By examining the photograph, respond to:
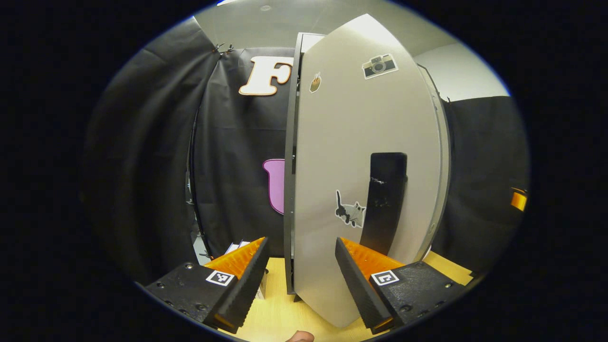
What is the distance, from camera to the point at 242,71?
54.9 cm

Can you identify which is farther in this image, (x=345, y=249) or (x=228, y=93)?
(x=228, y=93)

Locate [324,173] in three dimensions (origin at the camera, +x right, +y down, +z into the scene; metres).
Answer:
(0.032, -0.001, 0.216)

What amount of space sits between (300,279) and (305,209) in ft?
0.78

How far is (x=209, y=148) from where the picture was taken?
559 millimetres

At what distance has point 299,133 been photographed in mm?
281

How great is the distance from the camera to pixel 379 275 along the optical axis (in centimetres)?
6.2

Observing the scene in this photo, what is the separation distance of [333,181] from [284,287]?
60.3 centimetres

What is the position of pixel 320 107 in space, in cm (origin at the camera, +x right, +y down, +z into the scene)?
(2.9, -12.0, 22.0)

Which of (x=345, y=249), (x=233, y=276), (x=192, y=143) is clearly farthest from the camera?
(x=192, y=143)

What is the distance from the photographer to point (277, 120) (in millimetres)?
605

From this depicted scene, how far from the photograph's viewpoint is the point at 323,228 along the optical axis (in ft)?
0.72

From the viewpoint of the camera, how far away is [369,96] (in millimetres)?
135

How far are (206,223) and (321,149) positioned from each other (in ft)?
2.12

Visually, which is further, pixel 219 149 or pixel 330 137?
pixel 219 149

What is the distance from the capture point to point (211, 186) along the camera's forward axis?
57.1 centimetres

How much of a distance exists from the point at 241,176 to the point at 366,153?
582mm

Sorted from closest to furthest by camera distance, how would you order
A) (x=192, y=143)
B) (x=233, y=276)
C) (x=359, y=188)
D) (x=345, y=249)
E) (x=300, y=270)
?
1. (x=233, y=276)
2. (x=345, y=249)
3. (x=359, y=188)
4. (x=300, y=270)
5. (x=192, y=143)

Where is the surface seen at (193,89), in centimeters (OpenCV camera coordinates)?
(-48.3, -42.2, 43.9)

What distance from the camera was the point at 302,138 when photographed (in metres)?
0.27

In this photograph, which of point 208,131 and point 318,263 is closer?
point 318,263

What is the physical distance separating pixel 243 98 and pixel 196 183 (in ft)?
1.56

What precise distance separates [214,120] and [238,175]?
1.013ft
